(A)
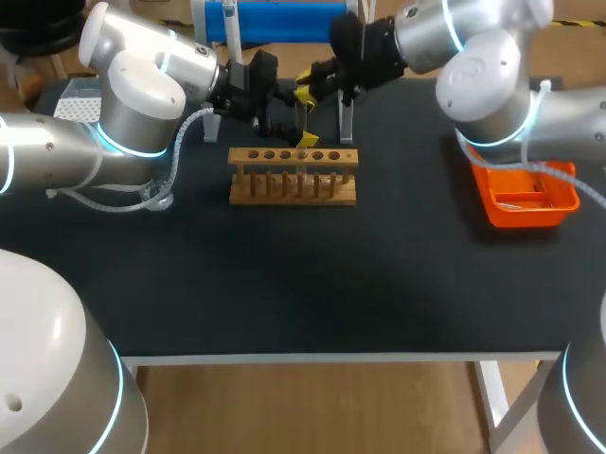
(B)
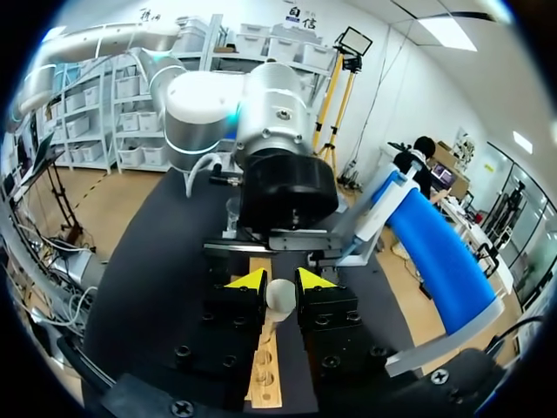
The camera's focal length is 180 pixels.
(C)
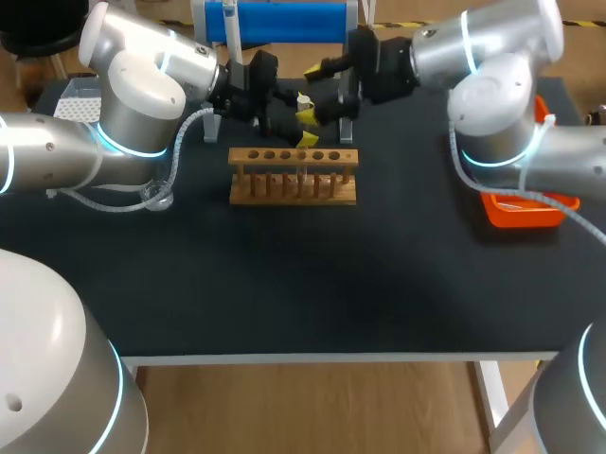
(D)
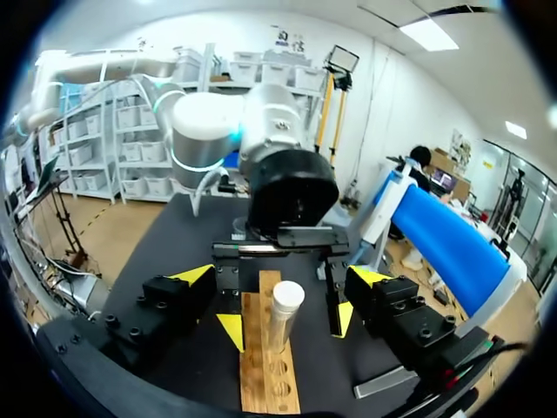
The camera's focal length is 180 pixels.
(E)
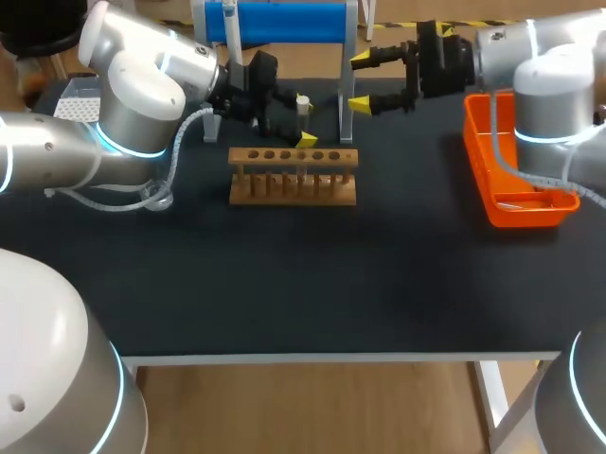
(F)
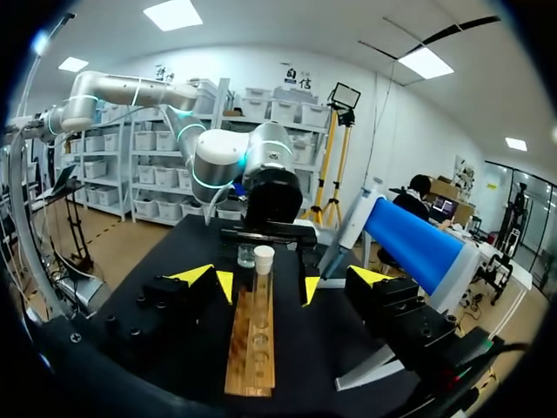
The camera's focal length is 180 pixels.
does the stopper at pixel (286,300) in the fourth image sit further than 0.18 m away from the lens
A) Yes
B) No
B
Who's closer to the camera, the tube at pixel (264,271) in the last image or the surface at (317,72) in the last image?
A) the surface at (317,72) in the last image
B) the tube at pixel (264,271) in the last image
B
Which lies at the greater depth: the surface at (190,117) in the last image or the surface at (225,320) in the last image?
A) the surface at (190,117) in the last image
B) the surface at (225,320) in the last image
A
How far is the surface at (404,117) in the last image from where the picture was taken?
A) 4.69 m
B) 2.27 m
B
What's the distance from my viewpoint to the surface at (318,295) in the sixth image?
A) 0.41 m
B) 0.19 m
A
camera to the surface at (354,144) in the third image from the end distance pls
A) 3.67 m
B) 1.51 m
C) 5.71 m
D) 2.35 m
D
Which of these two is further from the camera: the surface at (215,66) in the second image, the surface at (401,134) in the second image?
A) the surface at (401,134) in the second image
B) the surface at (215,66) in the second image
A
